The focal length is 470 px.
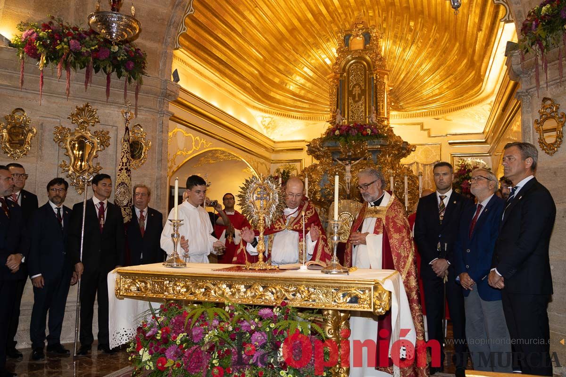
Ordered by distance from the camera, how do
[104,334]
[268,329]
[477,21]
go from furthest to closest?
[477,21], [104,334], [268,329]

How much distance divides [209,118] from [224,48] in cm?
180

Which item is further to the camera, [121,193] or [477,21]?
[477,21]

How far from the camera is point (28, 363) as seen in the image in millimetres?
4457

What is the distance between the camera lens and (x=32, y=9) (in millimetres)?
5645

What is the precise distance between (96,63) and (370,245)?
3.89m

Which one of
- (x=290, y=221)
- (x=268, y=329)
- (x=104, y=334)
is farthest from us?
(x=104, y=334)

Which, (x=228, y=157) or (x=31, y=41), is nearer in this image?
(x=31, y=41)

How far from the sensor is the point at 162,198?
641 cm

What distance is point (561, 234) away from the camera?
4.65 meters

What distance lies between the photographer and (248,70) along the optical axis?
11.6m

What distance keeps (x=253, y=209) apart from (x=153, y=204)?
313cm

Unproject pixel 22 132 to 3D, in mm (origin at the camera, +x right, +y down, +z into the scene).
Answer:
(-3024, -654, 5438)

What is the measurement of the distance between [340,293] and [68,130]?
14.2 ft

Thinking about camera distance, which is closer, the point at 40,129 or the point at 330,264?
the point at 330,264

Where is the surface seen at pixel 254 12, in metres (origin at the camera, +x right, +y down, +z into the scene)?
(-0.60, -3.79, 10.05)

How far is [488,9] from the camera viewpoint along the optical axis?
816 centimetres

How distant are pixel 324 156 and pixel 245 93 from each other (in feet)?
12.7

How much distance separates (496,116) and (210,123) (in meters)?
5.62

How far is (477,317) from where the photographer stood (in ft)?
13.1

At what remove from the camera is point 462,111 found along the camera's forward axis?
11883 millimetres

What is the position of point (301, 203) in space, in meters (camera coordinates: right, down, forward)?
(0.16, 0.13, 4.03)

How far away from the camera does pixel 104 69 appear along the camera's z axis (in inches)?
225
